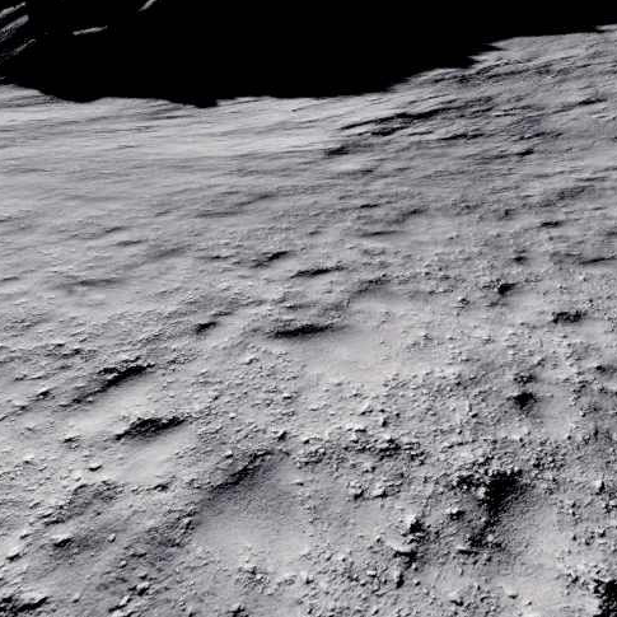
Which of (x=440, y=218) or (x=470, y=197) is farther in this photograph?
(x=470, y=197)

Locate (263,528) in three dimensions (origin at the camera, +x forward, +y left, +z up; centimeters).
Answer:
(309, 35, -175)

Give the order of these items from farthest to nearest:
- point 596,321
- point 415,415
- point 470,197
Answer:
point 470,197, point 596,321, point 415,415

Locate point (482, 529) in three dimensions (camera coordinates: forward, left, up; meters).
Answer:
(3.15, -1.39, -1.78)

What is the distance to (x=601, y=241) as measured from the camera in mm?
8528

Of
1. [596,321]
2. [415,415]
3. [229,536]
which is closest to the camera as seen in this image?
[229,536]

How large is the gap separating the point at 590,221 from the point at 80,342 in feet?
34.3

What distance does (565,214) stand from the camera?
9877mm

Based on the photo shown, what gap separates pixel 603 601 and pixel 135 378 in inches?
186

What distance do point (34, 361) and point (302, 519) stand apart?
3.97 m

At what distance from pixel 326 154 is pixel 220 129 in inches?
345

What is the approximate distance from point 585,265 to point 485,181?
5552mm

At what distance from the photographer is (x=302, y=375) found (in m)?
4.79

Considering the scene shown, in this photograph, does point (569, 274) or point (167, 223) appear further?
point (167, 223)

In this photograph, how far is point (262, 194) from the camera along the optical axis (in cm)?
1187

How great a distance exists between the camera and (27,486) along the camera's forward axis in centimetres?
335

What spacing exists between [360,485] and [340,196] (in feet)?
30.3

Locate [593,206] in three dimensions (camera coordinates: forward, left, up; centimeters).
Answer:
(1025, -688, 241)

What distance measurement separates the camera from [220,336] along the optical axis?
5552mm

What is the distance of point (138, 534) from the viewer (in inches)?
118

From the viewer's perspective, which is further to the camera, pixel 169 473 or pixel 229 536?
pixel 169 473

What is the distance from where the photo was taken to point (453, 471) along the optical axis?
363 cm

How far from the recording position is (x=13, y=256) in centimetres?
810
